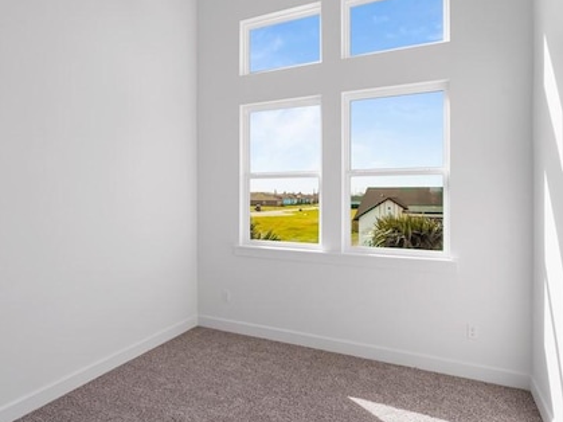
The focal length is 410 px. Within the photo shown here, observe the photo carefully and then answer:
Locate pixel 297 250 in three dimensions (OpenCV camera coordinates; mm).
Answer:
(121, 340, 3641)

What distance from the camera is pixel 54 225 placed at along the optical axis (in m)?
2.46

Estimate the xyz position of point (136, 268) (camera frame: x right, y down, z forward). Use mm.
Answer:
(-1170, 459, 3204)

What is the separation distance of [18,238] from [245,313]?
214cm

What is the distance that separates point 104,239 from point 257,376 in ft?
4.82

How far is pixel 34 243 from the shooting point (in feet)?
7.66

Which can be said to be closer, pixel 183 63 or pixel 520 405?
pixel 520 405

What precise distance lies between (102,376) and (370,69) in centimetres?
306

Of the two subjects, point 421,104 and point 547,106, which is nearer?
point 547,106

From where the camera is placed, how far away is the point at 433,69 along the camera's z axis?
316cm

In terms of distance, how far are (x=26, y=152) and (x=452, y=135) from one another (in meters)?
2.85

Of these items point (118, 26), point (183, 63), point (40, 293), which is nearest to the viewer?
point (40, 293)

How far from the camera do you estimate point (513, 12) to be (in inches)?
115

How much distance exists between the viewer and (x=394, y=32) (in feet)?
11.0

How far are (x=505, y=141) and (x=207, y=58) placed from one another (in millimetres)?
2574

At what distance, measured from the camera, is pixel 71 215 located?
2592mm

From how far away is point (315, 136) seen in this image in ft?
12.1

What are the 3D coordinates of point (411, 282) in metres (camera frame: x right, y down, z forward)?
(0.95, 0.54, 3.28)

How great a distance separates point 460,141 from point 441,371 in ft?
5.41

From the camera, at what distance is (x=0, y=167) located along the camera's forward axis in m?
2.12

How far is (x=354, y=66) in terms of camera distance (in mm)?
3408

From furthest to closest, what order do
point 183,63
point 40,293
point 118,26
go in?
point 183,63, point 118,26, point 40,293

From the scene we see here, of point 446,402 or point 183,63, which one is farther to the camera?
point 183,63
